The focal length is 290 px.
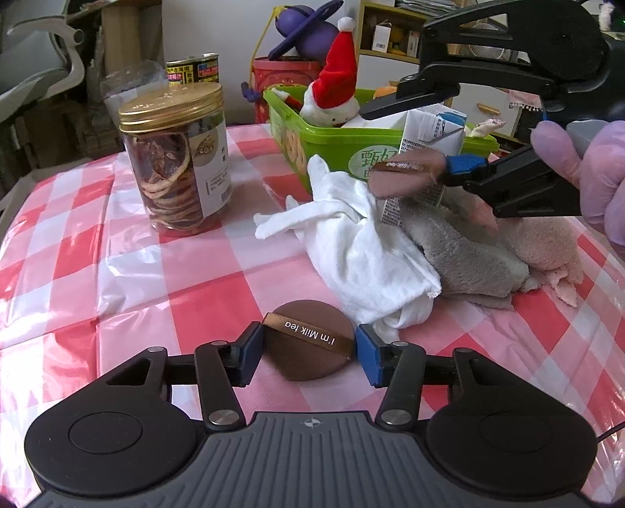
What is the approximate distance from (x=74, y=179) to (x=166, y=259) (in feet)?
0.826

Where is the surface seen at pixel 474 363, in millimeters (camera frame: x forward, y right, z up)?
(84, 55, -33)

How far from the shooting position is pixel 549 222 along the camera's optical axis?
17.2 cm

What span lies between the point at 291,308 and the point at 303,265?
0.188ft

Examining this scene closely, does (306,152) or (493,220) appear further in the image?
(493,220)

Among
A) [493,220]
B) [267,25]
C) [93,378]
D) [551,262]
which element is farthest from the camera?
[267,25]

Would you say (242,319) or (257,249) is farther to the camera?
(257,249)

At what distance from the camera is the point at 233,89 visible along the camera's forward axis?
3.536 feet

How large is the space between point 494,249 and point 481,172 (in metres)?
0.094

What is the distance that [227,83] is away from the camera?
105.6 cm

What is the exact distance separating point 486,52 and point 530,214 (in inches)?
49.41

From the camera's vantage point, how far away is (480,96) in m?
0.876

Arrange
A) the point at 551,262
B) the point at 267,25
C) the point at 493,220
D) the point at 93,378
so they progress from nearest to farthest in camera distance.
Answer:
1. the point at 93,378
2. the point at 551,262
3. the point at 493,220
4. the point at 267,25

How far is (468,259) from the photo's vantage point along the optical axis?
0.156 m

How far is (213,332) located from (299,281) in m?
0.065

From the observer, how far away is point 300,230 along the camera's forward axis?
210 millimetres

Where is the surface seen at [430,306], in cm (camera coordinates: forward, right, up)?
(15.5, 6.7, -2.4)

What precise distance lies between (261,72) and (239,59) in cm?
23.9

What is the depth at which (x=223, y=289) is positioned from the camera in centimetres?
18.3

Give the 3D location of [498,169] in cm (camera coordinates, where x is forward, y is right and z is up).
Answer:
(13.2, 10.3, 5.2)

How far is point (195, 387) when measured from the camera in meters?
0.136

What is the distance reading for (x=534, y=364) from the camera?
144 mm

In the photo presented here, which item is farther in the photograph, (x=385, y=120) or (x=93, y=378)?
(x=385, y=120)
